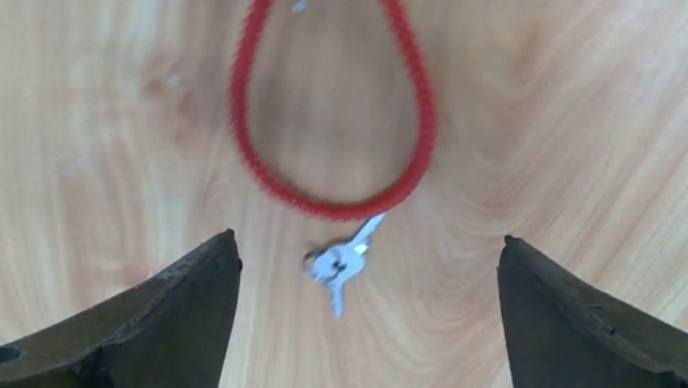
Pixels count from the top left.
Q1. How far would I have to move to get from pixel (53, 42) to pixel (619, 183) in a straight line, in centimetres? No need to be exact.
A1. Pixel (619, 183) lies at a distance from pixel (53, 42) of about 19 cm.

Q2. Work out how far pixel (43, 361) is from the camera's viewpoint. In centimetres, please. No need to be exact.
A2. The depth of pixel (43, 361) is 7 cm.

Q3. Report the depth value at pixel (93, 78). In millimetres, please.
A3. In camera coordinates, pixel (93, 78) has a depth of 196 mm.

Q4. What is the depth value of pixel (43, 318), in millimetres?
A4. The z-distance from the camera to pixel (43, 318) is 278 mm.

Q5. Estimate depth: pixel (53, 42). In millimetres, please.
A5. Relative to the camera, pixel (53, 42) sits at a depth of 191 mm.

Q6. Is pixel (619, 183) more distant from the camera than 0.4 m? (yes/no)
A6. no

